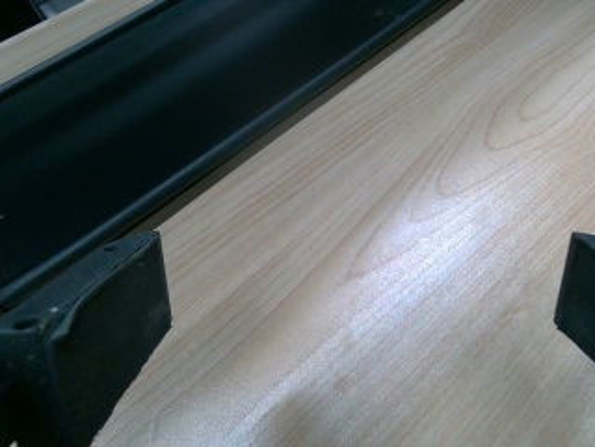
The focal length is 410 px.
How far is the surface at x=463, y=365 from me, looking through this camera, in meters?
0.15 meters
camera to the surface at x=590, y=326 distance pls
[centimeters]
8 centimeters
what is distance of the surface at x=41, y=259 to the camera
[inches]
8 inches
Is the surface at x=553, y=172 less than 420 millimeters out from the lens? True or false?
true
